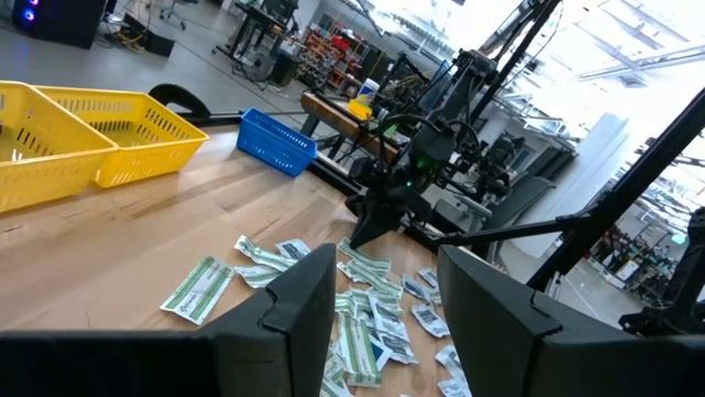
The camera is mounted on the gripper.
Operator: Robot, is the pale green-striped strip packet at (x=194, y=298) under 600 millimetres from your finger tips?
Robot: Yes
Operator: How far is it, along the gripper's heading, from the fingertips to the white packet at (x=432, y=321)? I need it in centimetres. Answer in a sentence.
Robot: The gripper's remaining advance to be level with the white packet at (x=432, y=321) is 31.3 centimetres.
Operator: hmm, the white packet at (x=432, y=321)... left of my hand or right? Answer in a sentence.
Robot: The lateral correction needed for the white packet at (x=432, y=321) is to the right.
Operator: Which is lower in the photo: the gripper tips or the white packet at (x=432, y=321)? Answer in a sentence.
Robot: The white packet at (x=432, y=321) is lower in the photo.
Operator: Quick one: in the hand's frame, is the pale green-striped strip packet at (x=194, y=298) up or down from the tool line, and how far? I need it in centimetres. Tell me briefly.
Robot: It's 12.7 centimetres down in the gripper's frame.
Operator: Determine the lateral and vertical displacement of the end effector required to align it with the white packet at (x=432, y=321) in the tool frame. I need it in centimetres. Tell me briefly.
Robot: Move 9.6 centimetres right and 27.0 centimetres down.
